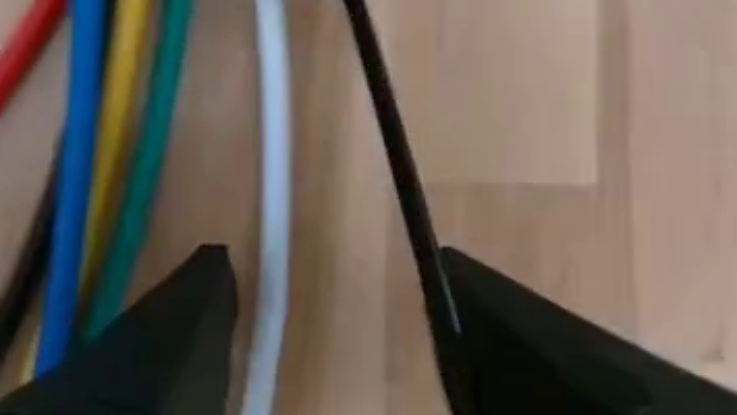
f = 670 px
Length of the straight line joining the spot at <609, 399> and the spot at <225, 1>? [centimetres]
8.6 cm.
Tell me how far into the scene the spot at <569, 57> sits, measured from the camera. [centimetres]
14.0 cm.
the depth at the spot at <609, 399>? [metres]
0.065 m.
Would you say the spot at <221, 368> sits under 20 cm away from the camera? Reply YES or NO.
YES.
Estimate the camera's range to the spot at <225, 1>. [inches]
4.5 in.
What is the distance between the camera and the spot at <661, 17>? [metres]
0.148 m.
